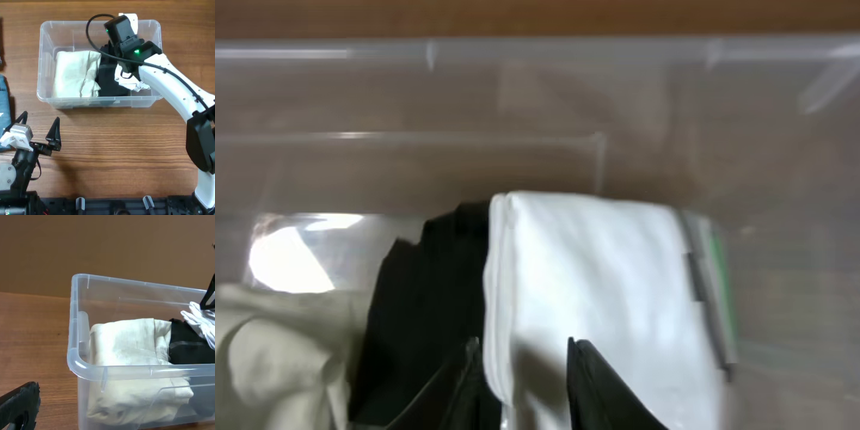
Distance from the end of the fingers to the tub at (131, 388), please. (Unit: m) Number only.
=> 0.104
